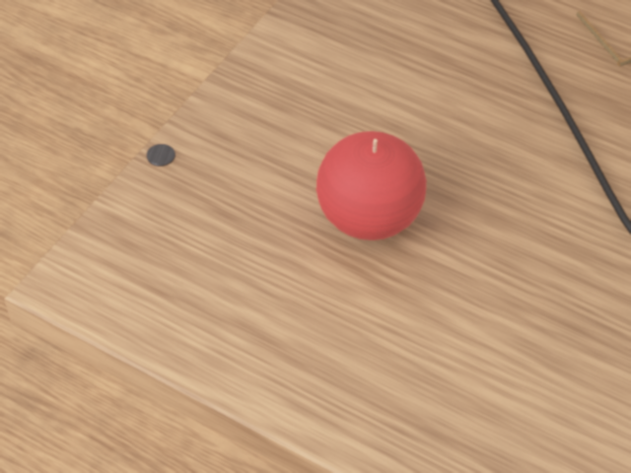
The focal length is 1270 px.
**Question:** Guess how far the coin at <161, 155> is from the lens. Tell me briefly.
**Answer:** Roughly 91.3 cm from the viewpoint.

**Question:** the depth at pixel <518, 166>? Tell me briefly.
**Answer:** I'd estimate 91.9 cm.

**Question:** Quick one: pixel <364, 193> or pixel <525, 48>, which is farther out from the camera? Tell me briefly.
**Answer:** Pixel <525, 48> is further.

